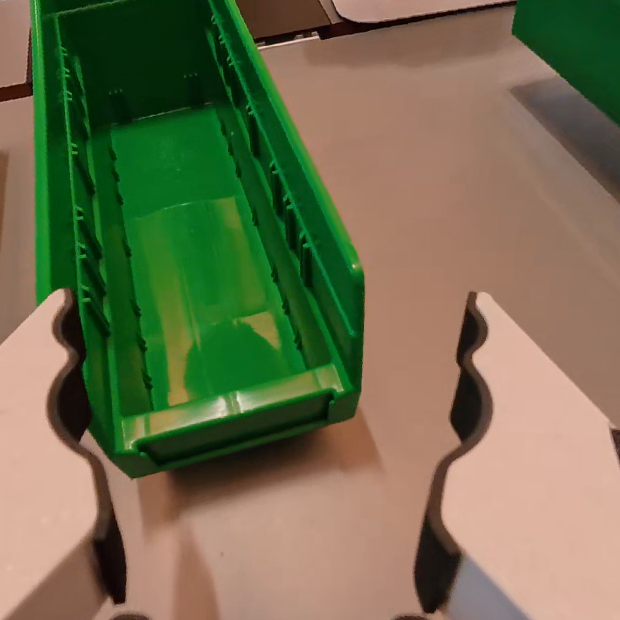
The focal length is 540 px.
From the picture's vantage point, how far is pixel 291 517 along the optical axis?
0.225 meters

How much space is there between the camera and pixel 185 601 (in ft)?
0.674

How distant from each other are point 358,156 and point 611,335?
0.612ft

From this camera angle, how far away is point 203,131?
0.385m

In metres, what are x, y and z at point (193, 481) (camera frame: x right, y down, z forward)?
(-0.054, 0.078, 0.235)

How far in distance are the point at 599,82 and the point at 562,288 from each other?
4.59 inches

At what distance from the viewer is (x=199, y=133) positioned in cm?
38.3

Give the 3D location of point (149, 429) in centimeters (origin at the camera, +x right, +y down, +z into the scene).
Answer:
(-6.1, 4.5, 19.6)

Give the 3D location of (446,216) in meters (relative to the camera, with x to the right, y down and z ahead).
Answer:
(0.079, -0.055, 0.331)

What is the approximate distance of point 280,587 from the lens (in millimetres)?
209

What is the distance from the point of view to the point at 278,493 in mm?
231

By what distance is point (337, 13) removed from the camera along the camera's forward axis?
1.568 ft

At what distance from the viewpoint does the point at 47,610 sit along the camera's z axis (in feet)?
0.195

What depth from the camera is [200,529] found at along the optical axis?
223 mm
